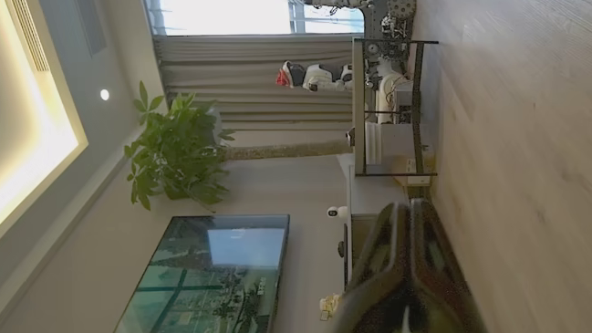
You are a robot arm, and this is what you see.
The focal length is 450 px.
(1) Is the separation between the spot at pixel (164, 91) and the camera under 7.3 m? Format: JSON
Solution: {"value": true}
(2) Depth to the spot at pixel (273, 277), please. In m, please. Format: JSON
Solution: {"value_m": 2.7}
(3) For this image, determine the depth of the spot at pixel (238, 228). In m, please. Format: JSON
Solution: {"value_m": 3.2}
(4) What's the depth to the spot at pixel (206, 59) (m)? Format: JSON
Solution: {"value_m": 3.9}
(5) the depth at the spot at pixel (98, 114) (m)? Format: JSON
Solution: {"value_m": 4.0}
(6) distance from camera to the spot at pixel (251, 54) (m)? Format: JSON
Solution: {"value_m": 3.8}
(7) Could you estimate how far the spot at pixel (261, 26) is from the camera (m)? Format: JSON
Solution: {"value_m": 3.9}
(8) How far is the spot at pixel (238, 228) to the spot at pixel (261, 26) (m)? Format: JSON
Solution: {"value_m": 1.7}
